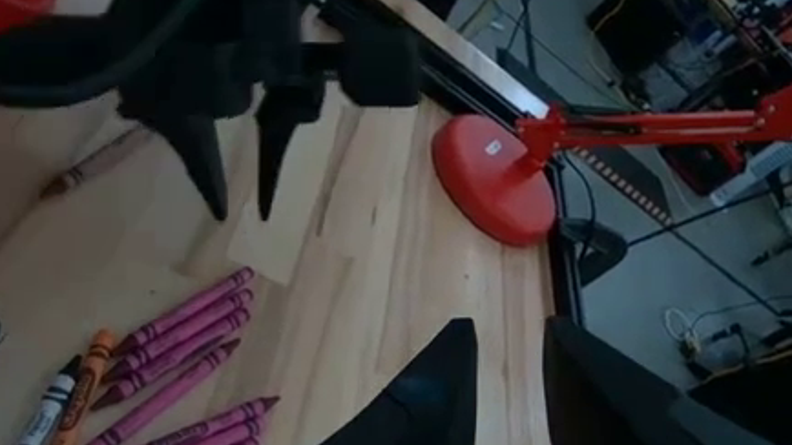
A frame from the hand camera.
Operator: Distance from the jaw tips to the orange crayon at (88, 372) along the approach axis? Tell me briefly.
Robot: 12.5 cm or so.
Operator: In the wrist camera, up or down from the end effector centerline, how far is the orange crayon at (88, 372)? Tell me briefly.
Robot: 8.9 cm down in the wrist view.
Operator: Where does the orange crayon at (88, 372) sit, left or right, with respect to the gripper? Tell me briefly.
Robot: Left, no doubt.
